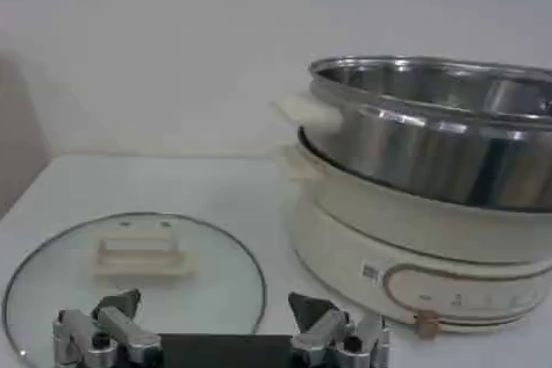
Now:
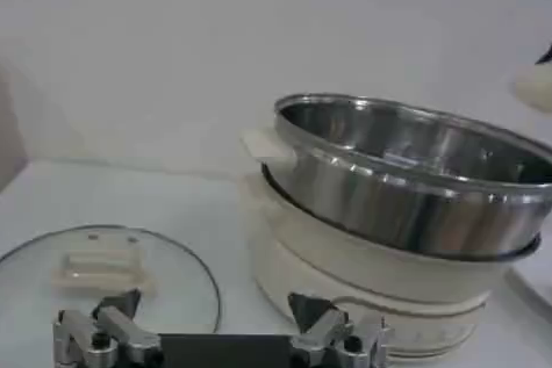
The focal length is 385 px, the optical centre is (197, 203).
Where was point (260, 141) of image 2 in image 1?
[297, 103]
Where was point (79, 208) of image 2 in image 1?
[107, 197]
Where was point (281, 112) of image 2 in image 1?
[317, 73]
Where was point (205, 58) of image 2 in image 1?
[224, 33]
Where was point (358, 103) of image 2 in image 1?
[398, 64]
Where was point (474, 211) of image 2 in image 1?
[548, 155]
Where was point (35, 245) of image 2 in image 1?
[67, 235]
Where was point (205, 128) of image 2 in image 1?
[228, 107]
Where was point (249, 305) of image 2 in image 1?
[292, 282]
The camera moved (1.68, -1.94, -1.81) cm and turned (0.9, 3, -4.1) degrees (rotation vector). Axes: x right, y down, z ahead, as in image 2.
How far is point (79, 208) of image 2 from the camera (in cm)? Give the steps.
Match in image 1: (107, 197)
Lens distortion: small
With the camera's turn undone = (107, 197) rotated by (-0.9, -3, 4.1) degrees = (86, 196)
Shift in y = 196 - 208 = -12 px
Pixels from centre = 196 - 203 = -7 px
Depth = (focal length * move down - pixels from centre * move ahead) / shift = (385 * (-1.94) - (-7) * (-1.81)) / (-12) = (-746.9 - 12.67) / (-12) = -759.57 / (-12) = 63.3 cm
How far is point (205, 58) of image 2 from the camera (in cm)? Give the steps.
Match in image 1: (224, 33)
Lens distortion: small
With the camera's turn undone = (224, 33) rotated by (-0.9, -3, 4.1) degrees = (215, 42)
Shift in y = 42 - 58 = -16 px
Pixels from centre = 42 - 203 = -161 px
Depth = (focal length * move down - pixels from centre * move ahead) / shift = (385 * (-1.94) - (-161) * (-1.81)) / (-16) = (-746.9 - 291.41) / (-16) = -1038.31 / (-16) = 64.9 cm
